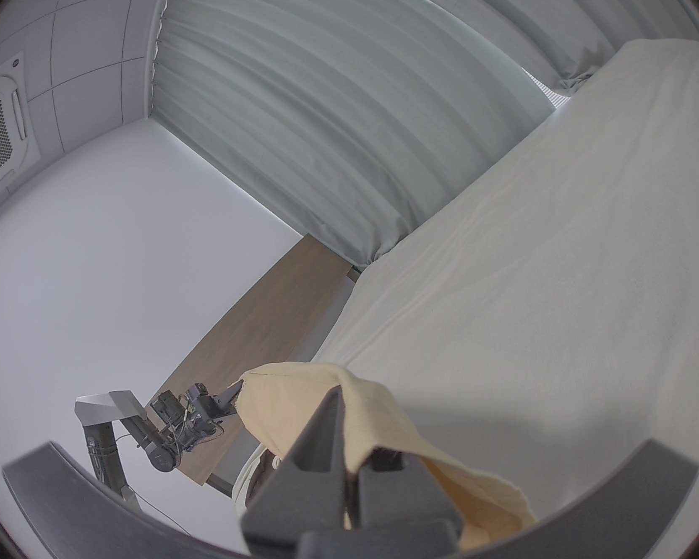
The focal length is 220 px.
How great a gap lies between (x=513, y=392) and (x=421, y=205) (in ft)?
3.34

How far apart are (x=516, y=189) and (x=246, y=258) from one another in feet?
4.44

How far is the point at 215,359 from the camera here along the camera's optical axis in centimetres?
88.1

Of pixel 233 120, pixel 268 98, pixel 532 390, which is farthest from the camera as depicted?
pixel 233 120

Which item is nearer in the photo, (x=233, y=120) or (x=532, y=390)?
(x=532, y=390)

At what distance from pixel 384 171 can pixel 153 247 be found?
4.564ft

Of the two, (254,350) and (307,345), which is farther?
(307,345)

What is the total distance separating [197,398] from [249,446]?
0.68 m

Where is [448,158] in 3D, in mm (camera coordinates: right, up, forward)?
(453, 547, 857)

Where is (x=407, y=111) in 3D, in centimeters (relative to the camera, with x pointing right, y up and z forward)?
(25.3, 73.0, 78.3)

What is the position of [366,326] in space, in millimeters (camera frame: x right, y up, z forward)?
(60, -170, 777)

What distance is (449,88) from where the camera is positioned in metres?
0.65

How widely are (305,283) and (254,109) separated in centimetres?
110.5

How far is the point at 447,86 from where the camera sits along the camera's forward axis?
0.64 metres

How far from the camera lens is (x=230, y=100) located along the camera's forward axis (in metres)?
1.00

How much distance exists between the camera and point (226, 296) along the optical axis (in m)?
1.10

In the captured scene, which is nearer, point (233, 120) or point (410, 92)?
point (410, 92)

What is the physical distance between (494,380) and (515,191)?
522mm

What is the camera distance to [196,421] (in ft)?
1.03

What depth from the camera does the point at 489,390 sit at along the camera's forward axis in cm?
23.7

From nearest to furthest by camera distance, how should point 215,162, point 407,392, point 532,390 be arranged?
point 532,390
point 407,392
point 215,162

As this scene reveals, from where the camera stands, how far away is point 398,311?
629mm

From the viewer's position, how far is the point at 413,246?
38.67 inches
